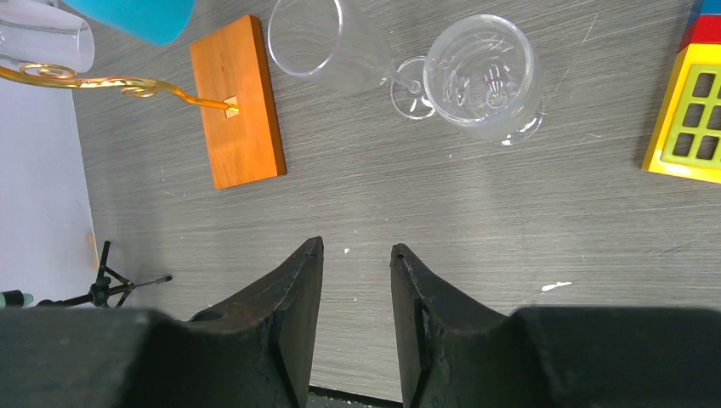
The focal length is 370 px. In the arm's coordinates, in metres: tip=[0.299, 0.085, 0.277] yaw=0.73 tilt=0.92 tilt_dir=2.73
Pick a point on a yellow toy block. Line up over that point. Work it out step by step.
Yellow toy block: at (699, 59)
Spot straight below the gripper: (481, 205)
Offset right in the image ~ 0.159 m
Offset up in the image ~ 0.117 m
Image right, in the arm's axes = (cos(yaw), sin(yaw)) = (cos(0.73), sin(0.73)) = (0.745, 0.667)
Image up, in the arm's axes = (-sin(yaw), cos(yaw)) = (-0.667, 0.745)
Move = offset right * image right + offset up * image up = 0.159 * (0.745, 0.667) + 0.117 * (-0.667, 0.745) = (0.040, 0.193) m
Goal = tip + move = (0.299, 0.085) + (0.040, 0.193) = (0.339, 0.278) m
Distance to move = sqrt(0.040**2 + 0.193**2) = 0.197 m
Already lined up (within 0.02 m)? 0.197 >= 0.02, so no
